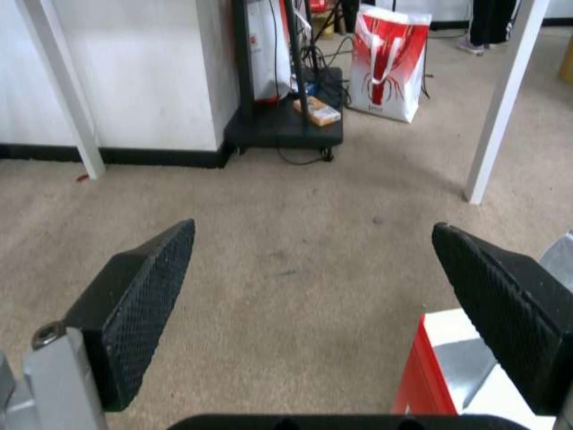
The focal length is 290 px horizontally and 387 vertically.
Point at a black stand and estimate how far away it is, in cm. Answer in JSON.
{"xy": [269, 126], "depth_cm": 102.3}
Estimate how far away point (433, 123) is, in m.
1.18
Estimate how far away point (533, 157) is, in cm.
96.8
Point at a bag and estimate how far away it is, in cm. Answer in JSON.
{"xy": [387, 72], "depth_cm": 113.3}
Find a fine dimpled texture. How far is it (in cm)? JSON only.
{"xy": [514, 302], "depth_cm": 7.8}
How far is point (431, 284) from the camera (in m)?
0.62
